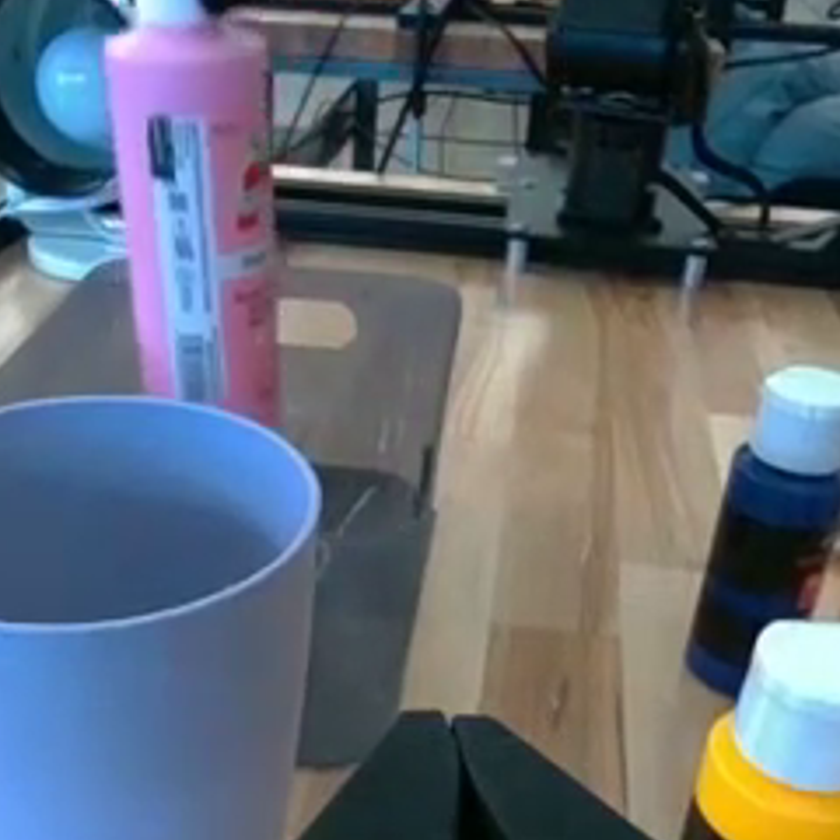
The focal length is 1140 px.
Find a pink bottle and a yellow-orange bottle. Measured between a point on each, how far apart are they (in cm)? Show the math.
Pink bottle: pixel (183, 61), depth ≈ 32.8 cm
Yellow-orange bottle: pixel (789, 792), depth ≈ 20.8 cm
Offset across the image ≈ 23.1 cm
Depth offset = 32.8 - 20.8 = 12.0 cm
Distance = √(offset across the image² + depth offset²) = √(23.1² + 12.0²) = 26.0 cm
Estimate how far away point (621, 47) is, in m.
0.629
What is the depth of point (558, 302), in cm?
65.5
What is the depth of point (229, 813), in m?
0.190
